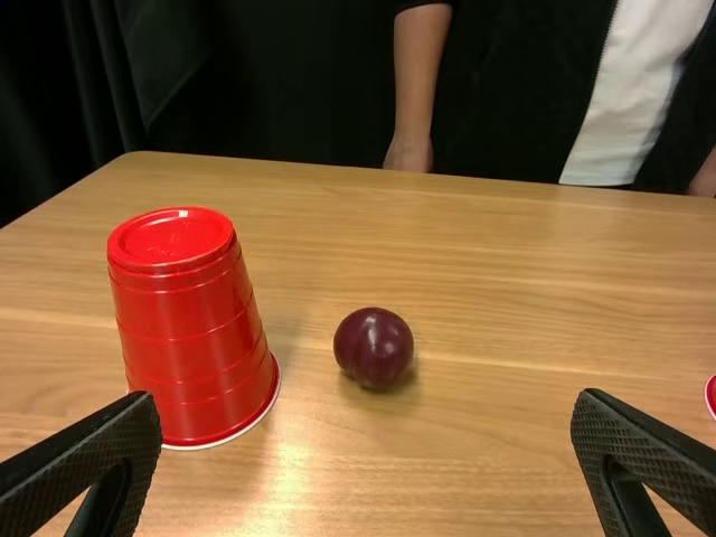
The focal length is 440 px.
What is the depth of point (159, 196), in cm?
51.0
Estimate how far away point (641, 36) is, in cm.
53.0
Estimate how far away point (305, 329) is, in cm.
33.3
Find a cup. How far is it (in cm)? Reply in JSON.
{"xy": [195, 347], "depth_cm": 22.3}
